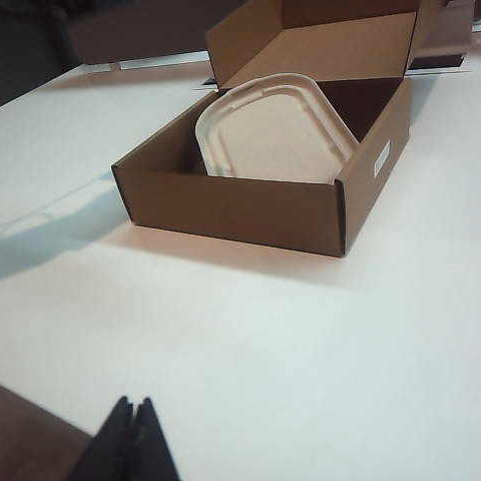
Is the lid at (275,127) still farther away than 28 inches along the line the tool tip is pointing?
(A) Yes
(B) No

(B) No

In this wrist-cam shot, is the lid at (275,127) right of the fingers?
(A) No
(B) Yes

(B) Yes

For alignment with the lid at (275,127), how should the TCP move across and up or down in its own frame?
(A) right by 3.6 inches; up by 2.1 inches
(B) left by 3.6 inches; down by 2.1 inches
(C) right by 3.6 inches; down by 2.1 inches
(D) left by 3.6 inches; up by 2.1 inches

(C) right by 3.6 inches; down by 2.1 inches

